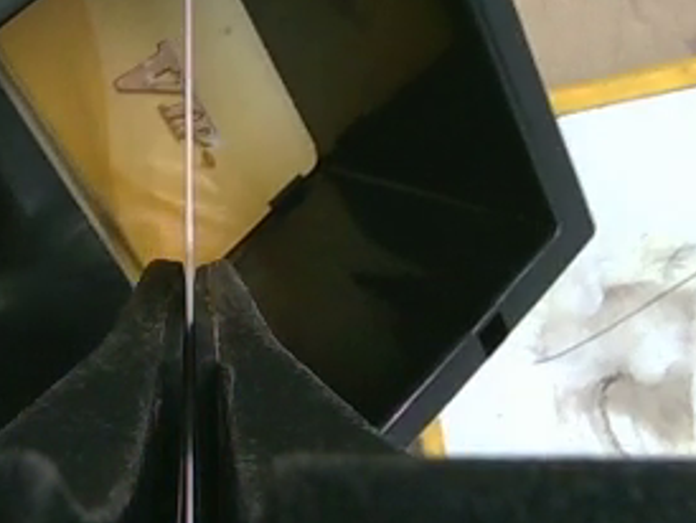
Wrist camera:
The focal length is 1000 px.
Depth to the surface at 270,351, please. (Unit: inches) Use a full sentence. The distance between the lens and the surface at 270,351 is 4.2 inches.
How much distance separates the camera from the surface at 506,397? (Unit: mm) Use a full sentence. The surface at 506,397 lies at roughly 277 millimeters from the camera.
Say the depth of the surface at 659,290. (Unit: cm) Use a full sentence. Seen from the camera, the surface at 659,290 lies at a depth of 26.8 centimeters.
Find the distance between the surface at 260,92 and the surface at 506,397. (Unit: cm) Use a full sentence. The surface at 260,92 and the surface at 506,397 sit about 10.7 centimeters from each other.
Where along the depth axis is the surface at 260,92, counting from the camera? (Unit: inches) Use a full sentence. The depth of the surface at 260,92 is 9.1 inches.
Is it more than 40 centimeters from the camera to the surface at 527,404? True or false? False
